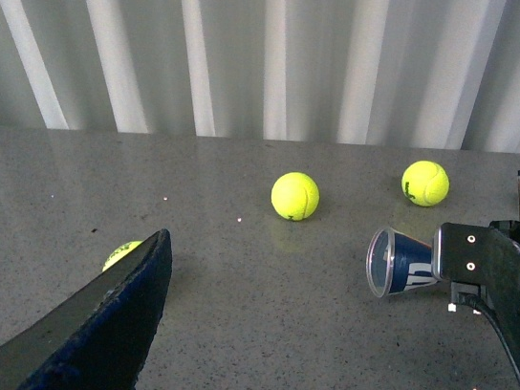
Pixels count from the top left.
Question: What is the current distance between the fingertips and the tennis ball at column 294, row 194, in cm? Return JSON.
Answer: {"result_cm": 42.1}

